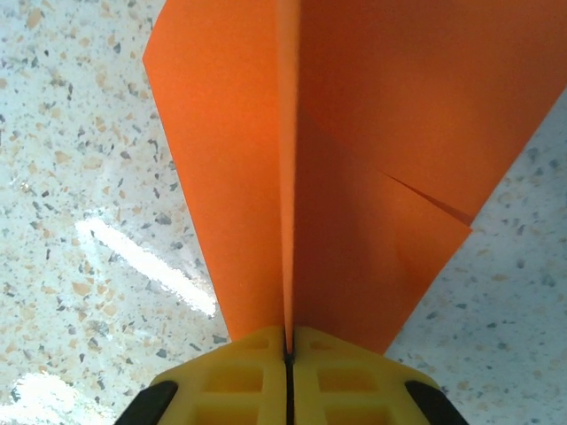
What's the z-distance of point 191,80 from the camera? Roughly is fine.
9 centimeters
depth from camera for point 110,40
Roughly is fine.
9 centimeters
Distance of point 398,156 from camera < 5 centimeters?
no
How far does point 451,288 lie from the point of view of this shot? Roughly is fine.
9 centimeters
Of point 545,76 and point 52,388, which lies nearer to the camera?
point 545,76
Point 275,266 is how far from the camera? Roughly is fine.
10 centimeters
